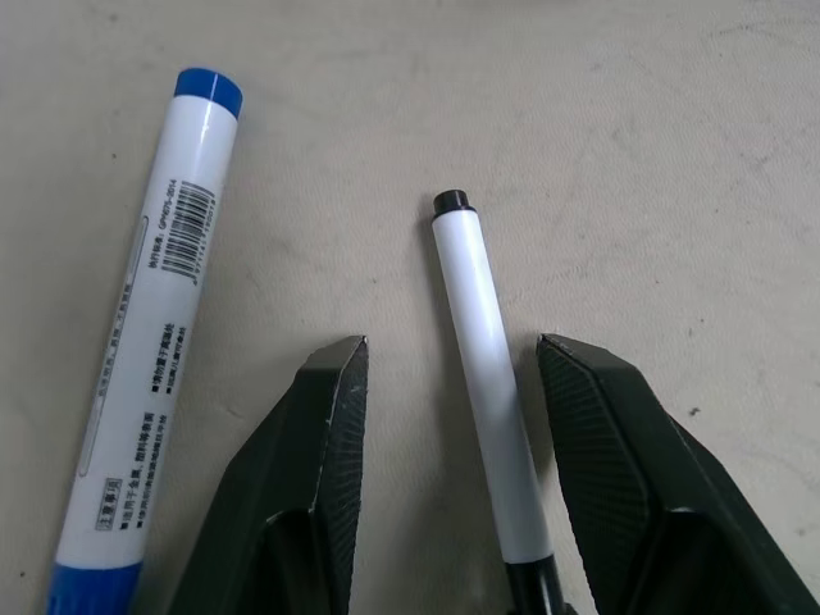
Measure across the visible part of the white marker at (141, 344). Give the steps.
Real size ~ 1.3 cm
Endpoints: (109, 337), (185, 355)
Apparent size = sqrt((185 - 109)**2 + (355 - 337)**2) = 78 px
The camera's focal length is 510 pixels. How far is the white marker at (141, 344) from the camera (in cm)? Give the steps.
Depth = focal length * real size / apparent size = 510 * 1.3 / 78 = 8.5 cm
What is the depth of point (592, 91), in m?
0.116
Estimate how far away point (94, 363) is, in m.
0.100
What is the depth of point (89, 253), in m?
0.105
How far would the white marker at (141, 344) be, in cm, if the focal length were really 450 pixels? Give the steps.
Depth = focal length * real size / apparent size = 450 * 1.3 / 78 = 7.5 cm
